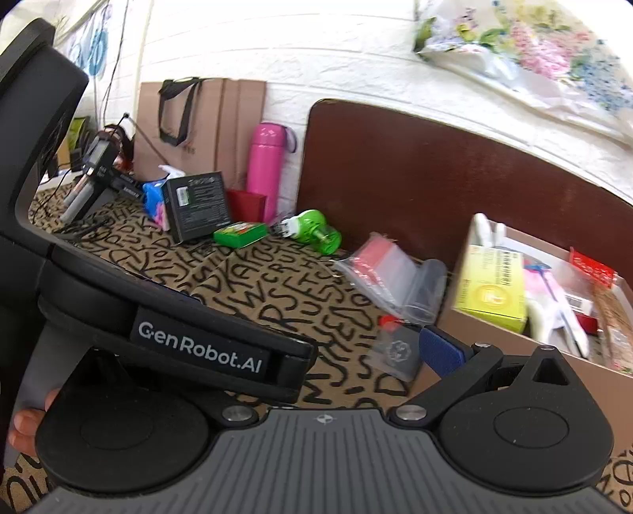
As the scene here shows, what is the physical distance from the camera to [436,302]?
0.358 metres

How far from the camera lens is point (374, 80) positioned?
1.387 feet

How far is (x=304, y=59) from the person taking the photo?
456mm

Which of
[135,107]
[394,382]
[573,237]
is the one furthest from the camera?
[135,107]

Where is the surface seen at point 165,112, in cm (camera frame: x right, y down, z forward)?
(-34.8, -31.5, 51.9)

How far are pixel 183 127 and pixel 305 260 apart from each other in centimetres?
36.6

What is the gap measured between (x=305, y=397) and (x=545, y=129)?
1.598ft

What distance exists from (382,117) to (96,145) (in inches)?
22.93

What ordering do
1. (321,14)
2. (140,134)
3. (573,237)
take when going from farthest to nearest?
(140,134)
(321,14)
(573,237)

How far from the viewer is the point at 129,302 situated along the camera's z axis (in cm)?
6.2

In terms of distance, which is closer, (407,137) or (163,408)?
(163,408)

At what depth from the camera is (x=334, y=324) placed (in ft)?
1.095

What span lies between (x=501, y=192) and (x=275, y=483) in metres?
0.455

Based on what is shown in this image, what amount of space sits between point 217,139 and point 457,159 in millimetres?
401

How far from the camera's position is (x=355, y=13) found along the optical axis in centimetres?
38.2

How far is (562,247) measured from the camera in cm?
34.8

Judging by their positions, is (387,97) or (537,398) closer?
(537,398)

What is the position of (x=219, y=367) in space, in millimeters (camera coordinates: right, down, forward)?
(-29, 30, 74)

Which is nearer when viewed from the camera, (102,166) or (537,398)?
(537,398)

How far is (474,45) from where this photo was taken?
1.006ft

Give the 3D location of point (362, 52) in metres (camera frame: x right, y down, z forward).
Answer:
(0.063, -0.347, 0.410)

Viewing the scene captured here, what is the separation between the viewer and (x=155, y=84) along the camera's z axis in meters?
0.495
